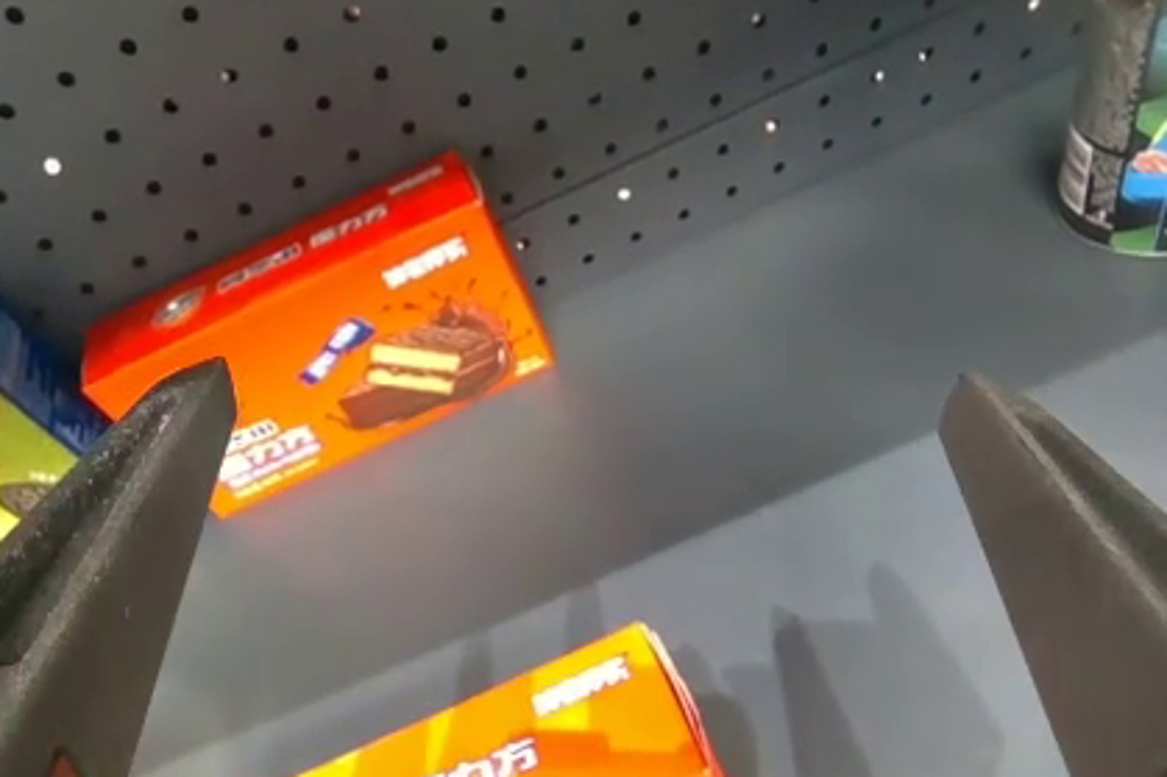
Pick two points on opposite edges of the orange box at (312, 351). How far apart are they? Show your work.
Physical size ≈ 10.7 cm
Opposite edges: (262, 246), (360, 452)
Apparent size = √((360 - 262)² + (452 - 246)²) = 228 px
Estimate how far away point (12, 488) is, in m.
0.389
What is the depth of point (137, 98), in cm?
33.6
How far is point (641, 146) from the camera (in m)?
0.410
